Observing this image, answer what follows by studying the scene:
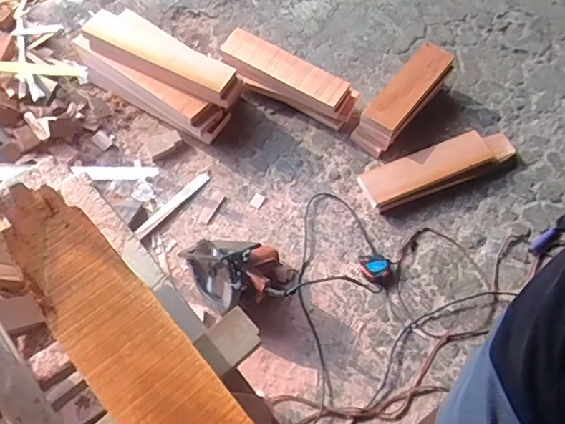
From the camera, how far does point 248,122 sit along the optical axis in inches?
65.17

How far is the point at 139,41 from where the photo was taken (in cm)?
155.1

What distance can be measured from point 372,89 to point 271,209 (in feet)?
1.92

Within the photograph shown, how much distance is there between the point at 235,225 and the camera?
5.021 ft

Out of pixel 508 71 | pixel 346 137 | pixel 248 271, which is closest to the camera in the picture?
pixel 248 271

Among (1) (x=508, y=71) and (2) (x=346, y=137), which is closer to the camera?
(2) (x=346, y=137)

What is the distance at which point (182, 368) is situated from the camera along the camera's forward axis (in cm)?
60.8

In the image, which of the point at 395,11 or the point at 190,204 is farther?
the point at 395,11

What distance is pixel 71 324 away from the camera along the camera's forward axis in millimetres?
616

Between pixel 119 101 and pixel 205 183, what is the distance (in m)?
0.40

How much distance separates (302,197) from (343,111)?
1.032ft

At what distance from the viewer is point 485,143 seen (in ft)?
5.55

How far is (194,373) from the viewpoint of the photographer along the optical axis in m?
0.61

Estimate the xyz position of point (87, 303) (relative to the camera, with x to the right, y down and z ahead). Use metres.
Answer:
(-0.233, 0.109, 0.629)

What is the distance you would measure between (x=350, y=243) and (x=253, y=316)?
0.36m

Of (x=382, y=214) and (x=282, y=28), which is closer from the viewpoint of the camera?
(x=382, y=214)

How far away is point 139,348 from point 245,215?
3.133 feet

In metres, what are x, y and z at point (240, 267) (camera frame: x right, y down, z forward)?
(-0.104, 0.137, 1.298)

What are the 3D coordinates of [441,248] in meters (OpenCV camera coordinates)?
(0.469, 0.109, 1.550)

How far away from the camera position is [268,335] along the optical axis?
140.4cm

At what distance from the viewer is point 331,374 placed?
137.2 centimetres

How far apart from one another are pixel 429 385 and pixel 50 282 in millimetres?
1067

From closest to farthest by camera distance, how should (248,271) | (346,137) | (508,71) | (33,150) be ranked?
(248,271), (33,150), (346,137), (508,71)
